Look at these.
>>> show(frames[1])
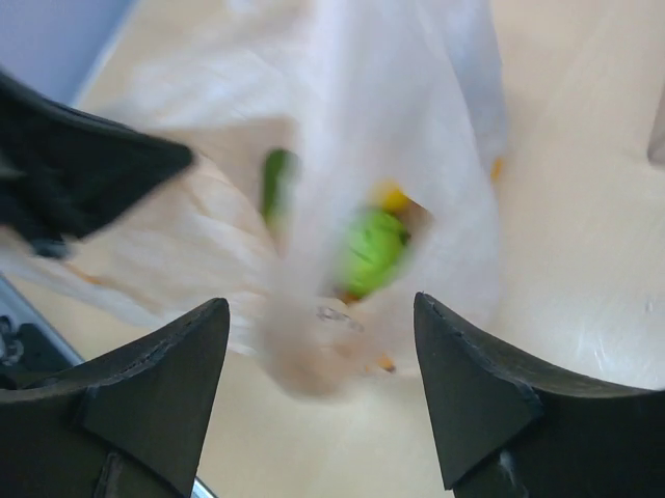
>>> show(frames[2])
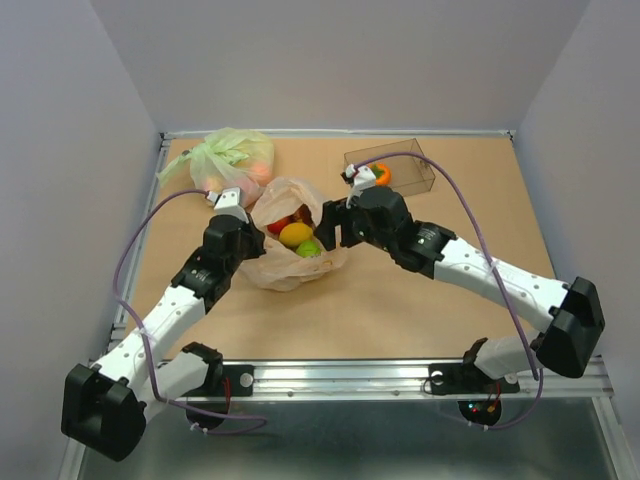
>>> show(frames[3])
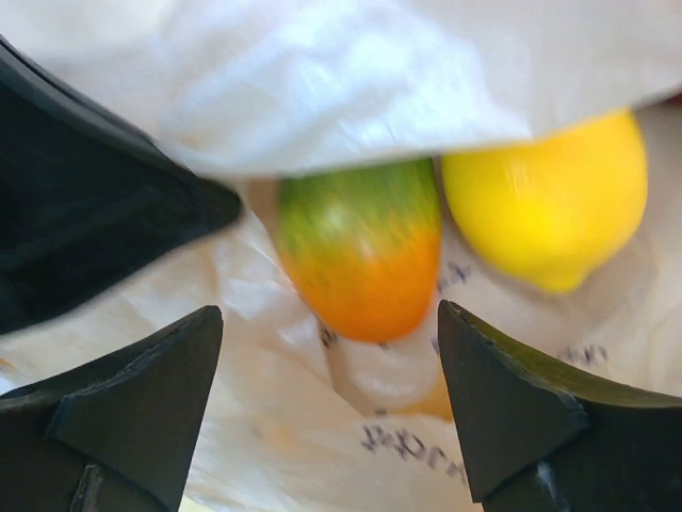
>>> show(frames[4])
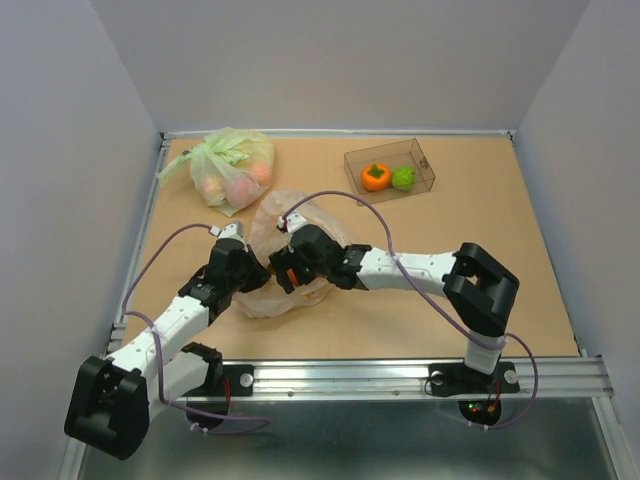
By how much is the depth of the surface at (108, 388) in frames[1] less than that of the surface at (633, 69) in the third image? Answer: 4.2 cm
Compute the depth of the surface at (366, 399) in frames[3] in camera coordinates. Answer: Roughly 20.7 cm
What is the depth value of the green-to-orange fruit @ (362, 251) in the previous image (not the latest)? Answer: Roughly 14.7 cm
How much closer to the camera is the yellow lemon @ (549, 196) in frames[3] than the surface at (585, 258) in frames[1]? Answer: 17.2 cm
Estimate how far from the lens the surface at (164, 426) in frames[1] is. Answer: Roughly 9.3 cm
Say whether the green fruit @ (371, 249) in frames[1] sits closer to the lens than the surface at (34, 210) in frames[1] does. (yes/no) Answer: No
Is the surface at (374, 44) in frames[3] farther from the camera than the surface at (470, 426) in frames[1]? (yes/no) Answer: Yes
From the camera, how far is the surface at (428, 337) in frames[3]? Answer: Roughly 19.8 cm
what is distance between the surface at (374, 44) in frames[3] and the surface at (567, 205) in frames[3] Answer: Roughly 7.9 cm
